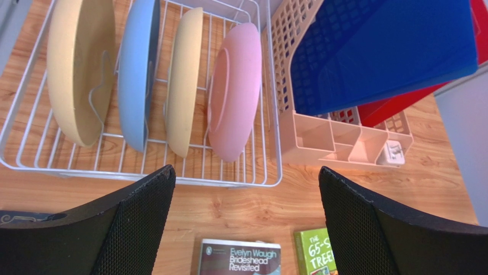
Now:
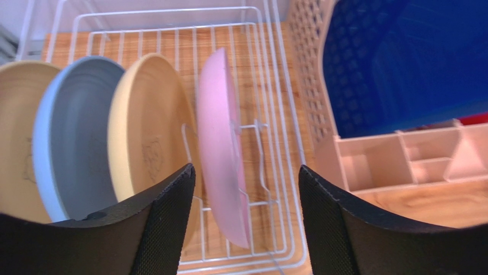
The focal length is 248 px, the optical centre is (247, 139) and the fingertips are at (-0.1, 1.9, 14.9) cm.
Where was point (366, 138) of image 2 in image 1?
[311, 117]
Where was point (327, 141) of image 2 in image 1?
[288, 113]
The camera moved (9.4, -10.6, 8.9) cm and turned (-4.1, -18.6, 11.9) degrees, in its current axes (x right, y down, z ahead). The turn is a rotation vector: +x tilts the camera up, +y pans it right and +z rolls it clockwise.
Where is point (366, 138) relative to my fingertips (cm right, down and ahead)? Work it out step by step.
In image 1: (311, 117)
Lens distortion: small
Without the rotation = (311, 117) rotated by (4.1, 18.6, -11.9) degrees = (400, 70)
Disparity in y = 70 - 138 = -68 px
Pixels from centre = 70 - 139 = -69 px
Depth = (focal length × move down - pixels from centre × move ahead) / disparity = (248 × (-10.6) - (-69) × 8.9) / (-68) = (-2628.8 - (-614.1)) / (-68) = -2014.7 / (-68) = 29.6 cm
Right of the camera ≈ 14.4 cm
Down from the camera ≈ -0.2 cm
From the fingertips = (right, down, depth) - fingertips = (14.4, -0.2, 29.6) - (-0.1, 1.9, 14.9) = (14.5, -2.1, 14.7) cm
Is that point where the fingertips would close? no
